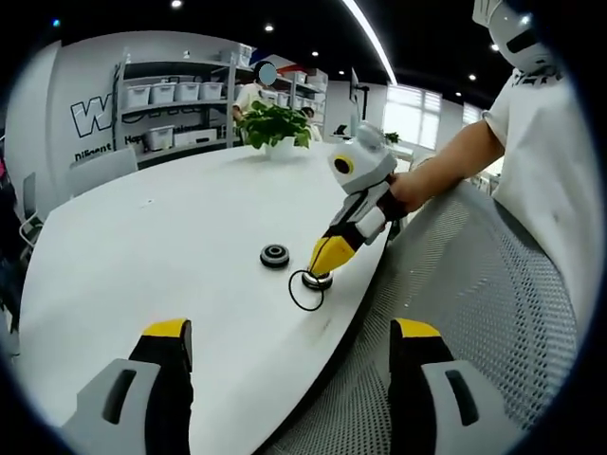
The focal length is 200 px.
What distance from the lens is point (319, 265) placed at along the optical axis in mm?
205

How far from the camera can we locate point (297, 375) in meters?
0.157

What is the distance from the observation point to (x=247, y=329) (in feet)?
0.654

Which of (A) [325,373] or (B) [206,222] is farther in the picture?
(B) [206,222]

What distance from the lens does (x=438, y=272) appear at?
0.181m

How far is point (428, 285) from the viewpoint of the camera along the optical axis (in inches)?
7.24

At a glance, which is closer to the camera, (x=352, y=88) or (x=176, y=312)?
(x=176, y=312)

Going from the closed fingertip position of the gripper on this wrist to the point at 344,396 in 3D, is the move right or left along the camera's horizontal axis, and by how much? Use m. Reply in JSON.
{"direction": "right", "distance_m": 0.041}

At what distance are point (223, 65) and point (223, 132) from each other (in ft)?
3.423

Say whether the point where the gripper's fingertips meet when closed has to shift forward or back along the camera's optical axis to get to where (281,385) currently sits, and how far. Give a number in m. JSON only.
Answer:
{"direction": "forward", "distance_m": 0.031}

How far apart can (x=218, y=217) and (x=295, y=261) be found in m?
0.213

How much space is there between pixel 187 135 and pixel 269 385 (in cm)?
270.2

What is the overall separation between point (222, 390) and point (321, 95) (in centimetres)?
523.2

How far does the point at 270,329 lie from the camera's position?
203mm

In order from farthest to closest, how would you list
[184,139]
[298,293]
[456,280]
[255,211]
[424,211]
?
[184,139] → [255,211] → [424,211] → [298,293] → [456,280]

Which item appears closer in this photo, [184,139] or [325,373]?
[325,373]

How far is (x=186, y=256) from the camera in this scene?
0.294 meters

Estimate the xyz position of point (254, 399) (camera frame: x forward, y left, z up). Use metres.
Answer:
(0.131, 0.040, -0.153)

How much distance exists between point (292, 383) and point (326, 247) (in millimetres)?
144

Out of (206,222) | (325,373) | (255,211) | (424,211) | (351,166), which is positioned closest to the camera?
(325,373)

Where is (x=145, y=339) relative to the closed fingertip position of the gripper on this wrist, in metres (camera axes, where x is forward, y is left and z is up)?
(-0.048, 0.081, 0.004)

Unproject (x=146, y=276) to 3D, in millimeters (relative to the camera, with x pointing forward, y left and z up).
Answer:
(241, 238, -71)

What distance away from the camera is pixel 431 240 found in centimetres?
24.3

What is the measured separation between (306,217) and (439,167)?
11.36 inches

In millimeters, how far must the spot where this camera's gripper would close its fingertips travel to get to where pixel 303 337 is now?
100

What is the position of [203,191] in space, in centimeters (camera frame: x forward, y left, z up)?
(55.1, 28.8, 12.1)

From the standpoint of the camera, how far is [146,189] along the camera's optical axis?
57.0cm
